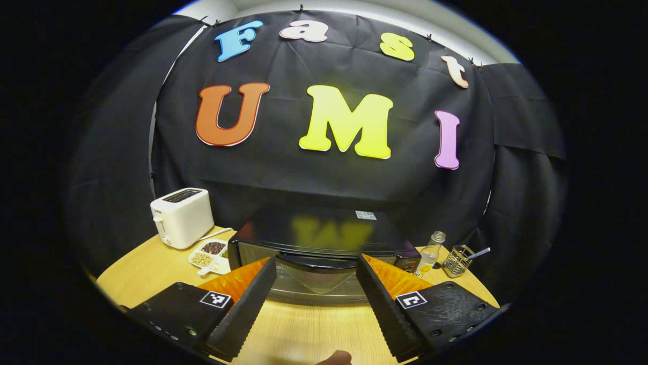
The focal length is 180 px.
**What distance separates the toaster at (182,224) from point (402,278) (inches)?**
20.4 in

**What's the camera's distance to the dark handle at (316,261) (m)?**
0.210 m

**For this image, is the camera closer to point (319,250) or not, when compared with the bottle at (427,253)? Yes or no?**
yes

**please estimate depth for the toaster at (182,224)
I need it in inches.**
13.5 in

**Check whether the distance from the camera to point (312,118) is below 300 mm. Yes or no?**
no

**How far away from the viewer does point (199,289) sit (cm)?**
6.0 cm

